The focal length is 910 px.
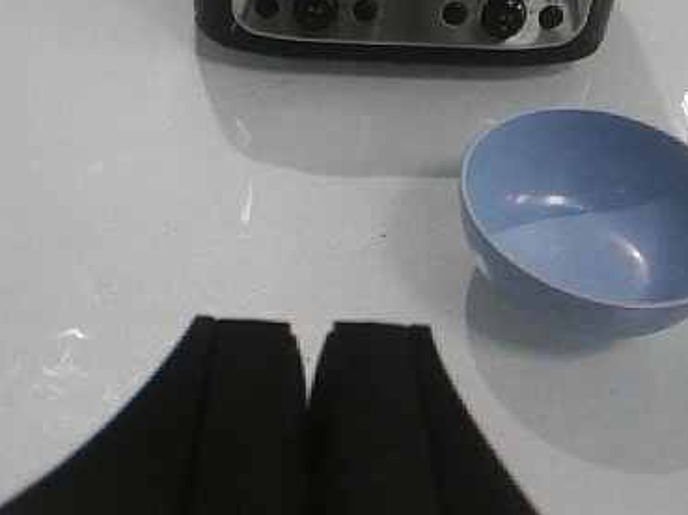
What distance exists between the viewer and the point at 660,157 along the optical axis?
1.583 feet

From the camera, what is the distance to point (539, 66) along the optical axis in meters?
0.594

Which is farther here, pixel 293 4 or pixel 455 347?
pixel 293 4

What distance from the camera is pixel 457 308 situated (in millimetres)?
469

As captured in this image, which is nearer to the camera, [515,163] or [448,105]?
[515,163]

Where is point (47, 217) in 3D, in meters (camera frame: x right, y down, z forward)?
(-0.160, -0.022, 0.489)

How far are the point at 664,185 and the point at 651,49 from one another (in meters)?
0.190

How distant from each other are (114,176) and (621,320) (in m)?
0.282

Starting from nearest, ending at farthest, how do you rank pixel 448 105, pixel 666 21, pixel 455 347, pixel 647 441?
pixel 647 441, pixel 455 347, pixel 448 105, pixel 666 21

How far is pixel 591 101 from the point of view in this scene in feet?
1.939

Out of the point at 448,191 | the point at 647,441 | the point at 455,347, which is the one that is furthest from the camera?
the point at 448,191

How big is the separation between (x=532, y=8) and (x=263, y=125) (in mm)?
182

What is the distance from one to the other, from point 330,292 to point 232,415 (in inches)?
14.75

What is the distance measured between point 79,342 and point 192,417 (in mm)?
363

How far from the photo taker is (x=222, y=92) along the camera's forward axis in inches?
22.46

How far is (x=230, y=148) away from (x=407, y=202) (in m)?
0.110

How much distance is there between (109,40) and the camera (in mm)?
600

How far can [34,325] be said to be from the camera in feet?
1.450

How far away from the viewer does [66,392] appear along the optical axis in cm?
41.9

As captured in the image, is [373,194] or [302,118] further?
[302,118]

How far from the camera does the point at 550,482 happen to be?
0.409 meters

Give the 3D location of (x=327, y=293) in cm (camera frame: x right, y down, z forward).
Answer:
(-0.9, 1.8, 46.8)

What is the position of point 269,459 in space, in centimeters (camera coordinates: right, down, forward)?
(-0.7, 1.9, 8.8)
